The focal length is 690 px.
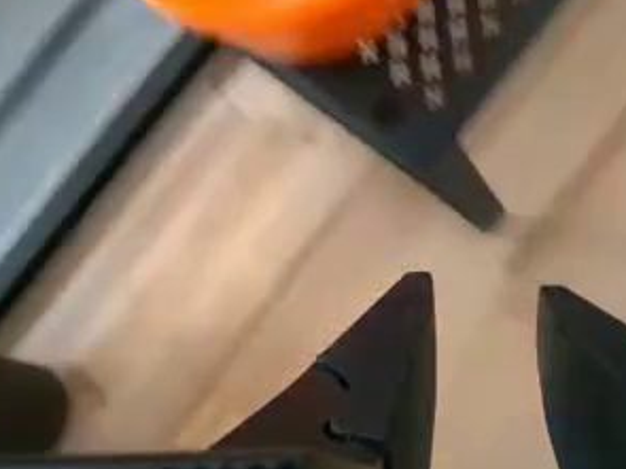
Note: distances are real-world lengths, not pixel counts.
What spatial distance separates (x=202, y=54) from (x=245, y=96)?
0.042 m

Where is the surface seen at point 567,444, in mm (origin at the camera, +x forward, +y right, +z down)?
(87, 33, 27)

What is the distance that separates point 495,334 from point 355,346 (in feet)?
0.903

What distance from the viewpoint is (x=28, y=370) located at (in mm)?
427

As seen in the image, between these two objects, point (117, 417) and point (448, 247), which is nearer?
point (448, 247)

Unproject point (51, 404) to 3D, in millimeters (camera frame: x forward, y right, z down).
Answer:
(427, -146, 96)

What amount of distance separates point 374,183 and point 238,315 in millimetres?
107

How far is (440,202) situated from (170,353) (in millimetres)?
178

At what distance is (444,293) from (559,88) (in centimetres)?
12.6

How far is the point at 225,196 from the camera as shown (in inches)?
16.64

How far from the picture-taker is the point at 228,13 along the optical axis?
0.673ft

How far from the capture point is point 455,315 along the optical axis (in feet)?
1.150

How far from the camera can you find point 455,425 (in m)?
0.340

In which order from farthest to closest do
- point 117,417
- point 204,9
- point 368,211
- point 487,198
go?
point 117,417, point 368,211, point 487,198, point 204,9

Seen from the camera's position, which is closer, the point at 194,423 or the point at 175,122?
the point at 194,423

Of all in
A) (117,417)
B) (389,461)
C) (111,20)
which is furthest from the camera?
(111,20)

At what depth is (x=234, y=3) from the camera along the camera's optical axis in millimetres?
255

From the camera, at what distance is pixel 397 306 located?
95 millimetres

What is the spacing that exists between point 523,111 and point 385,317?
0.971 ft

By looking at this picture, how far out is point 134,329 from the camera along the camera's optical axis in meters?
0.429

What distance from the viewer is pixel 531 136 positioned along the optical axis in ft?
1.154

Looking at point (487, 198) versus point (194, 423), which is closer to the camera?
point (487, 198)

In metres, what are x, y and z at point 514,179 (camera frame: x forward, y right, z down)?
(0.352, 0.107, -0.029)
